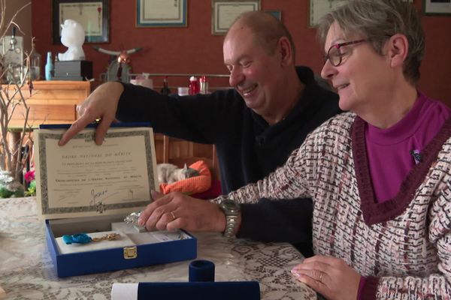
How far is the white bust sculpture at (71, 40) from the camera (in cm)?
334.6
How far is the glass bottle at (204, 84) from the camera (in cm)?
336.7
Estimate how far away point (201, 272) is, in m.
0.73
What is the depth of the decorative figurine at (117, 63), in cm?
377.0
